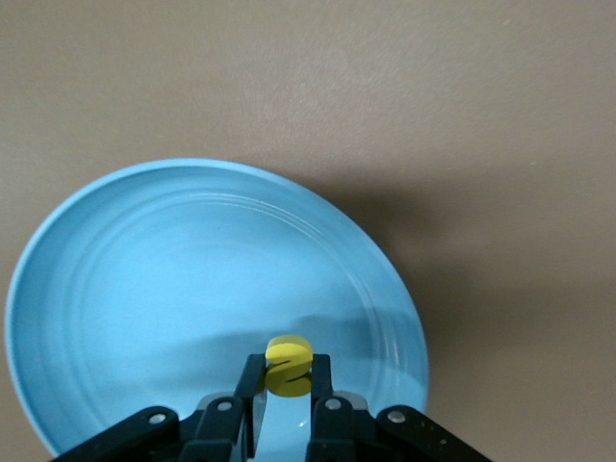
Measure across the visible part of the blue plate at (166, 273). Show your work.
Physical size ≈ 17.8 cm
Edges: (6, 319), (396, 272)
Size in the image = √((396 - 6)² + (319 - 272)²) = 393 px
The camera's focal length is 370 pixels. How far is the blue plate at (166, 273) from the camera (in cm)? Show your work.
Distance = focal length · physical size / size in the image = 370 · 17.8 / 393 = 16.8 cm
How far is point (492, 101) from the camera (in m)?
0.160
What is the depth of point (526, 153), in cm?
16.4
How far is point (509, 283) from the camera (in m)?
0.177
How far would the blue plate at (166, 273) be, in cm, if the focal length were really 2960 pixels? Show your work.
Distance = focal length · physical size / size in the image = 2960 · 17.8 / 393 = 134.1 cm
